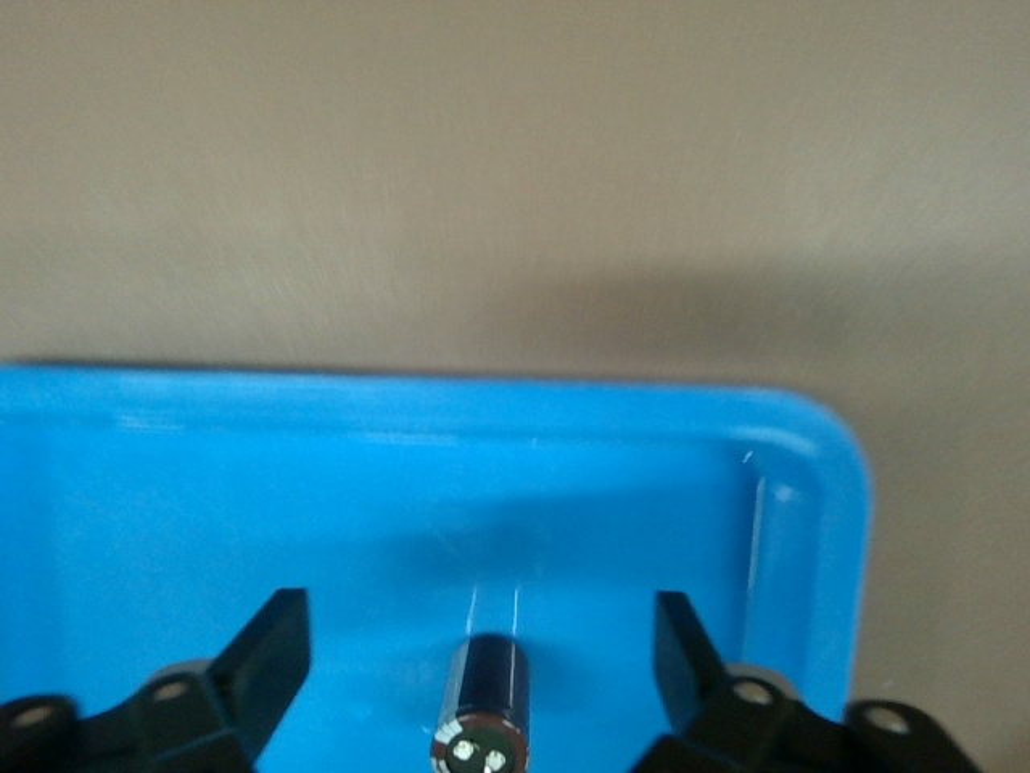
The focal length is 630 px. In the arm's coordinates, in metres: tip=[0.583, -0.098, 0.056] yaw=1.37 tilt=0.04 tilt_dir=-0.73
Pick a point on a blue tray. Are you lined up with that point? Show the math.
Blue tray: at (403, 413)
Where the gripper would land: (495, 544)
Offset right in the picture ~ -0.025 m
Offset up in the picture ~ 0.053 m
Picture right, in the arm's axes = (cos(yaw), sin(yaw)) = (cos(1.37), sin(1.37)) = (0.199, 0.980)
Picture up, in the arm's axes = (-sin(yaw), cos(yaw)) = (-0.980, 0.199)
Move = offset right * picture right + offset up * picture up = -0.025 * (0.199, 0.980) + 0.053 * (-0.980, 0.199) = (-0.057, -0.014) m
Goal = tip + move = (0.583, -0.098) + (-0.057, -0.014) = (0.526, -0.112) m
Length of the move = sqrt((-0.057)**2 + (-0.014)**2) = 0.059 m
Lined up (within 0.02 m)? 0.059 >= 0.02, so no
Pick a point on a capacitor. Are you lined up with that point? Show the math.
Capacitor: at (488, 698)
Where the gripper would land: (495, 544)
Offset right in the picture ~ -0.001 m
Offset up in the picture ~ -0.035 m
Picture right, in the arm's axes = (cos(yaw), sin(yaw)) = (cos(1.37), sin(1.37)) = (0.199, 0.980)
Picture up, in the arm's axes = (-sin(yaw), cos(yaw)) = (-0.980, 0.199)
Move = offset right * picture right + offset up * picture up = -0.001 * (0.199, 0.980) + (-0.035) * (-0.980, 0.199) = (0.034, -0.008) m
Goal = tip + move = (0.583, -0.098) + (0.034, -0.008) = (0.617, -0.106) m
Length of the move = sqrt(0.034**2 + (-0.008)**2) = 0.035 m
Lined up (within 0.02 m)? 0.035 >= 0.02, so no
